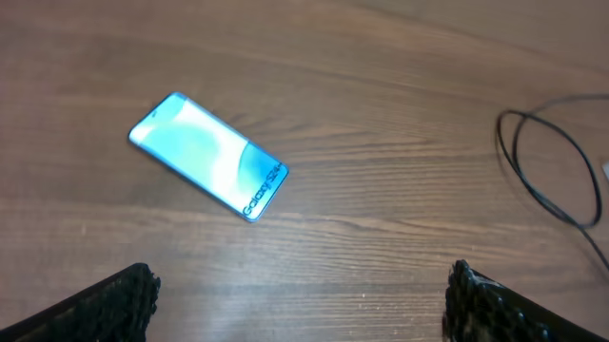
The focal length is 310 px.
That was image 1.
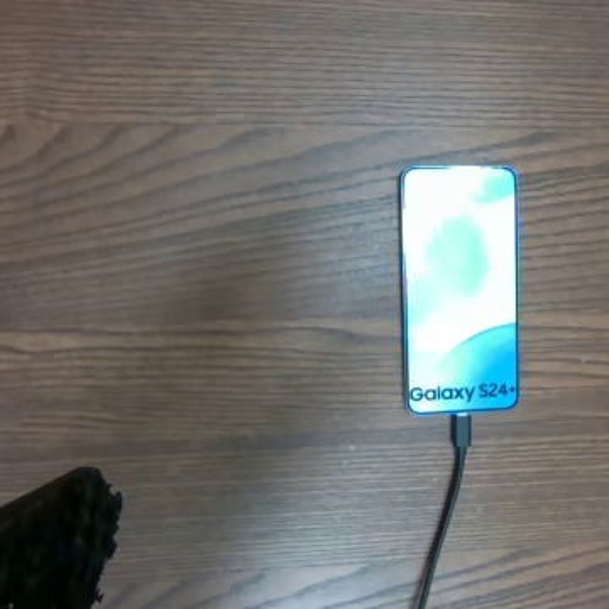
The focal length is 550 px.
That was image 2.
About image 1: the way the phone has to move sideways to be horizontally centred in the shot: right.
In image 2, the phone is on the right.
